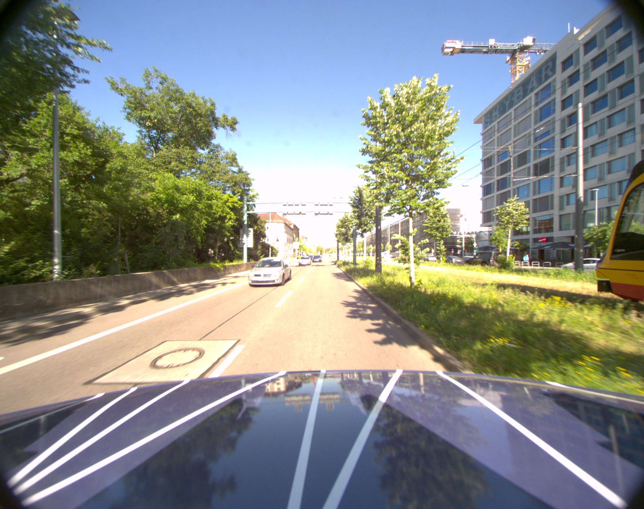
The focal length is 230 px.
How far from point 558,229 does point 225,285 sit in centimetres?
4622

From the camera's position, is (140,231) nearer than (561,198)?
Yes

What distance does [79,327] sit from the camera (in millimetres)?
5752

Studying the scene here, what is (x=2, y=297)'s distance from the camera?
5.22m

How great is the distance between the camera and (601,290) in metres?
5.12

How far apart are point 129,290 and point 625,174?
48.0ft

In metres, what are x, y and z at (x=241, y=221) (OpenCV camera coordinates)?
(-9.27, -4.01, 25.53)

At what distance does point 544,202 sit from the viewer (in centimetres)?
3819

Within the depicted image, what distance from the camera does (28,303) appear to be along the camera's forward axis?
5.68 meters

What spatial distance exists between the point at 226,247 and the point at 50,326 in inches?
733

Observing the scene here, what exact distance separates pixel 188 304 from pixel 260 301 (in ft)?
8.18

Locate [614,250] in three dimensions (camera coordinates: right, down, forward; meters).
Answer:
(6.27, -0.15, 4.86)

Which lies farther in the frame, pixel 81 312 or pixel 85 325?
pixel 81 312

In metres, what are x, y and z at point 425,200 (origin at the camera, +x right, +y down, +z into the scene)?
(3.75, -2.08, 8.30)

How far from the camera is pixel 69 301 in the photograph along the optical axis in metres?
6.59

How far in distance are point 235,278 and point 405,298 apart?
13320 mm

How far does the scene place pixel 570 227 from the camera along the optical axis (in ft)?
19.8

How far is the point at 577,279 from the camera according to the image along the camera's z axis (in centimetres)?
569

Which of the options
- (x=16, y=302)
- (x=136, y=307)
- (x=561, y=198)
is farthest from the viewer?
(x=561, y=198)

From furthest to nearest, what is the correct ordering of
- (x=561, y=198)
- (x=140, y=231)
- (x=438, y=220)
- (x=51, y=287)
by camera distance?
1. (x=561, y=198)
2. (x=438, y=220)
3. (x=140, y=231)
4. (x=51, y=287)

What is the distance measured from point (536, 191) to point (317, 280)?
47155 mm

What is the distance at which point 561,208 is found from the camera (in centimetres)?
3350

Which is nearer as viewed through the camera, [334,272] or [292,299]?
[292,299]
